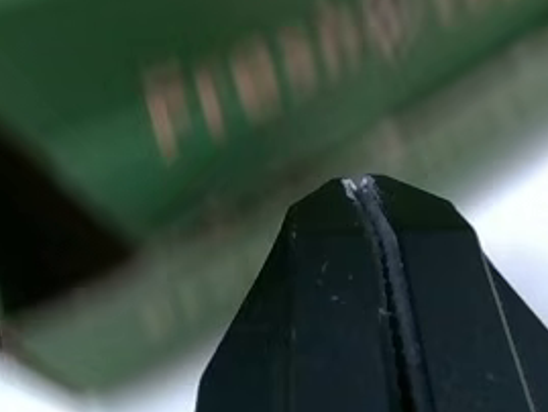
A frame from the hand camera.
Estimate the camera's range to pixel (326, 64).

10.6 centimetres.

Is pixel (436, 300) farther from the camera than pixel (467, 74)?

No.

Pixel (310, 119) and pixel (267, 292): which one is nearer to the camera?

Pixel (267, 292).

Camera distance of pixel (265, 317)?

7.3 centimetres.

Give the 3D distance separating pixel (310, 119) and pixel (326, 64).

0.8 centimetres.

